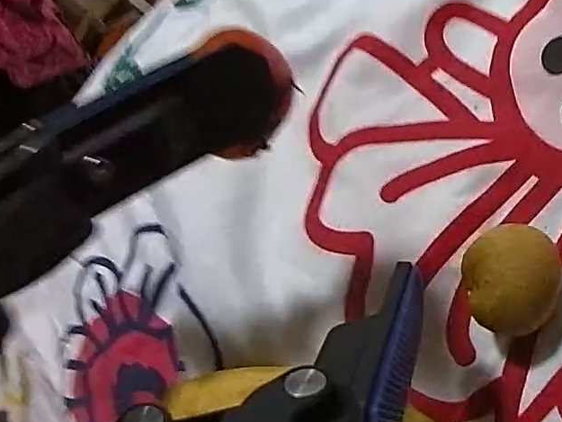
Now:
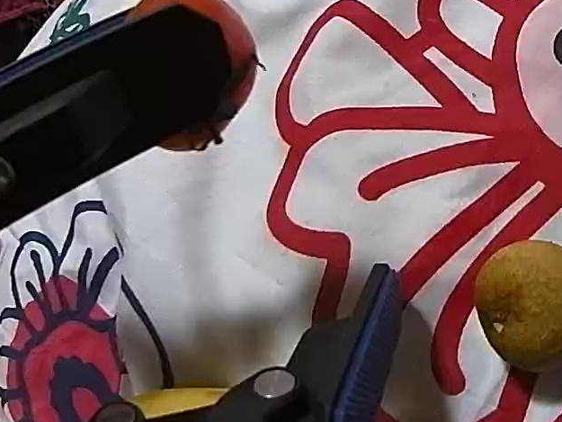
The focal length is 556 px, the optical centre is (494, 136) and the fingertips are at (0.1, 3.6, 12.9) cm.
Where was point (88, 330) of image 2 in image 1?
[148, 338]
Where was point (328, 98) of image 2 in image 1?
[352, 119]
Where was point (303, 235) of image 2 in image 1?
[334, 236]
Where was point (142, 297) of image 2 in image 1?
[196, 299]
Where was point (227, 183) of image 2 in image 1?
[268, 196]
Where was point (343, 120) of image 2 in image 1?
[365, 137]
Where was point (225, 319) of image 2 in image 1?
[270, 311]
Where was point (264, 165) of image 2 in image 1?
[300, 179]
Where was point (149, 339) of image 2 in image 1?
[203, 334]
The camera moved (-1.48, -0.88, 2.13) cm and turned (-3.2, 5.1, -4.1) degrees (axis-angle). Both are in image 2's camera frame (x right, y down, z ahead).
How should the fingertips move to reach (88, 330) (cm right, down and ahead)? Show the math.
Same point in image 1: (148, 338)
Lens distortion: too large to triangulate
Depth by eye: about 14.7 cm
Right of the camera: about -14.2 cm
Down from the camera: about 6.8 cm
Offset = (right, down, depth) - fingertips = (-14.2, 6.8, 14.7) - (0.1, 3.6, 12.9) = (-14.3, 3.2, 1.8) cm
Between the fingers? no
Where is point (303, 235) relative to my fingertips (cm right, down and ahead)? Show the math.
Same point in image 1: (334, 236)
Lens distortion: noticeable, but triangulation still works here
Without the rotation = (334, 236) rotated by (3.2, -5.1, 4.1) degrees = (275, 193)
Disparity in y = 193 - 235 = -42 px
Pixels from centre = 193 - 136 = 57 px
Depth = (focal length * move down - pixels from centre * move ahead) / disparity = (556 * (-0.88) - 57 * 2.13) / (-42) = (-489.28 - 121.41) / (-42) = -610.69 / (-42) = 14.5 cm
Right of the camera: about -5.3 cm
Down from the camera: about 2.7 cm
Offset = (right, down, depth) - fingertips = (-5.3, 2.7, 14.5) - (0.1, 3.6, 12.9) = (-5.4, -0.9, 1.6) cm
Between the fingers? no
